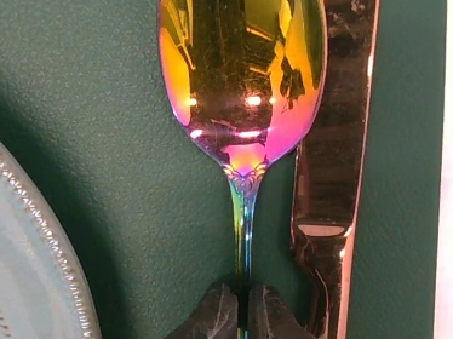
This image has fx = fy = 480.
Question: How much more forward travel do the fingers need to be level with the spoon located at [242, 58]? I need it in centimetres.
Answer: That'd be 1.9 cm.

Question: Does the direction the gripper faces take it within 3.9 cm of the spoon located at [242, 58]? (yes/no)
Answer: no

